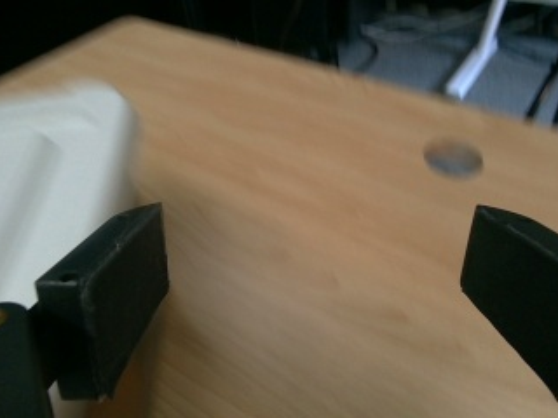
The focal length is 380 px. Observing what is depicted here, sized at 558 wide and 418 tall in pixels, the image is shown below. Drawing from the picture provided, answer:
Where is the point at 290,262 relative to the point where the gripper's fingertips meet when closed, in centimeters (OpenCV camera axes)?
(0.0, 3.2, 16.4)

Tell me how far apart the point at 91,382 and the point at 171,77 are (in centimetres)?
46.4

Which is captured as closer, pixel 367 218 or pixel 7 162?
pixel 7 162

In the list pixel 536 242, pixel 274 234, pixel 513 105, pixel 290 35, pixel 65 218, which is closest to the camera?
pixel 536 242

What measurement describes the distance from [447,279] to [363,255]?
0.058m

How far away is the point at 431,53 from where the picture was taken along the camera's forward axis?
1.622 metres

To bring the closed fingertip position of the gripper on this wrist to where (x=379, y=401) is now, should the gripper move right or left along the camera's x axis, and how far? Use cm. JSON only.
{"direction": "right", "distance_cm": 4.8}

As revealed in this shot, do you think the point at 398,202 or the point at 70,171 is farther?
the point at 398,202

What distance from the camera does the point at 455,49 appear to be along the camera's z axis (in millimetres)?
1623

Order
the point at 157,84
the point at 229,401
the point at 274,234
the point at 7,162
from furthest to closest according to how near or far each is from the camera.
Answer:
the point at 157,84
the point at 274,234
the point at 229,401
the point at 7,162

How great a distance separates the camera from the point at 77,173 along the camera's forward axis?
0.158 m

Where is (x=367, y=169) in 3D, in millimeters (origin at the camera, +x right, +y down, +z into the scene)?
(77, -35, 334)

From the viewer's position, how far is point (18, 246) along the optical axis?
138 millimetres

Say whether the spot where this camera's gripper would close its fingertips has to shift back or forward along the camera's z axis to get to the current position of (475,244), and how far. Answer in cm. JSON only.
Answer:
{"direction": "back", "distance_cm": 2.1}

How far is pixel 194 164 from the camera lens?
0.357m

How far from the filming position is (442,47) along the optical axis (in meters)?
1.650

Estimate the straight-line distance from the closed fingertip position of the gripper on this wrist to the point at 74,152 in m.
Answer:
0.118

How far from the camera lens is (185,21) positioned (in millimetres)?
1313

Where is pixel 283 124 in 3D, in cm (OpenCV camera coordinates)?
(0.4, -8.7, 38.8)

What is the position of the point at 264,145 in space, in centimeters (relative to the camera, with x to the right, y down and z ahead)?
(-1.4, -6.2, 36.8)

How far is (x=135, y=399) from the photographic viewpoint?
220 millimetres

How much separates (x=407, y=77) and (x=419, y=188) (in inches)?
53.69

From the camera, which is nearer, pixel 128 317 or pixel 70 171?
pixel 128 317

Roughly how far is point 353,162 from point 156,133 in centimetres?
20.5

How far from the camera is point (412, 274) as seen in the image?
0.262 m

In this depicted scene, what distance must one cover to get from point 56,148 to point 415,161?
27.8cm

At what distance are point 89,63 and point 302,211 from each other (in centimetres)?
40.8
